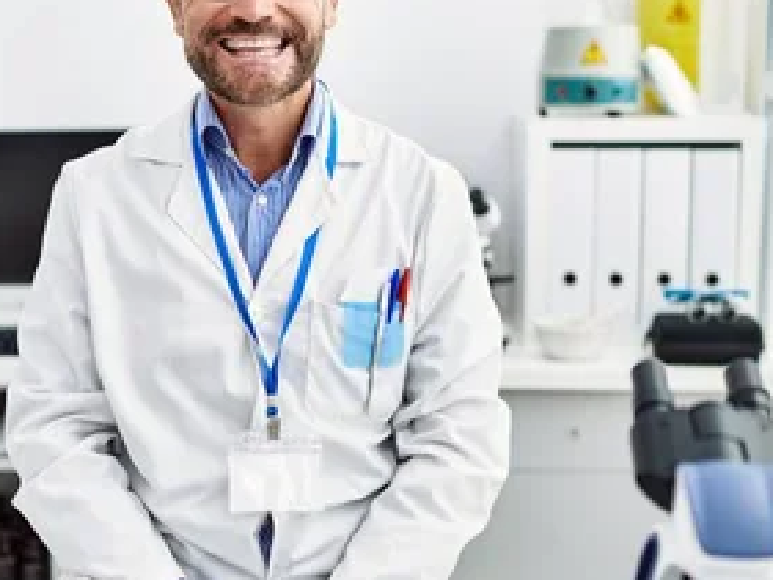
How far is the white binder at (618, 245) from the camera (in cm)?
268.6
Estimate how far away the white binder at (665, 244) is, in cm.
267.8
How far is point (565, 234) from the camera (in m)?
2.691
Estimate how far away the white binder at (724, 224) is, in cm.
266.8
